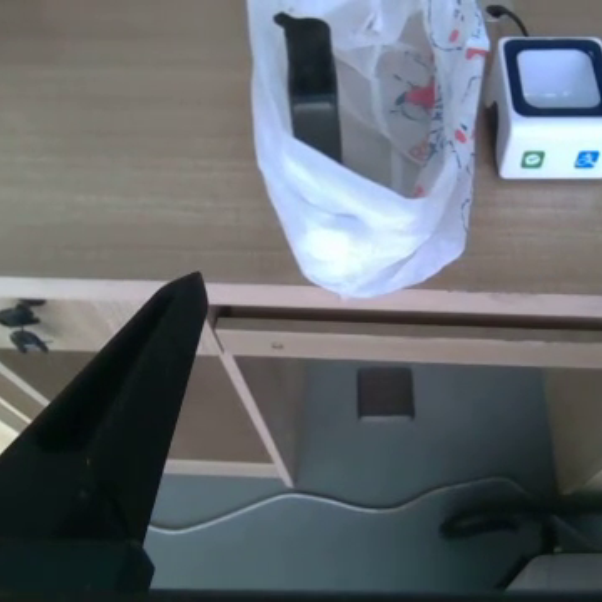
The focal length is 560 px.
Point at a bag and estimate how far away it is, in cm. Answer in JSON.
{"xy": [373, 209], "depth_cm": 32.3}
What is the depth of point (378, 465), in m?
1.069
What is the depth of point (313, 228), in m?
0.346
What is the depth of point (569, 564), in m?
0.984
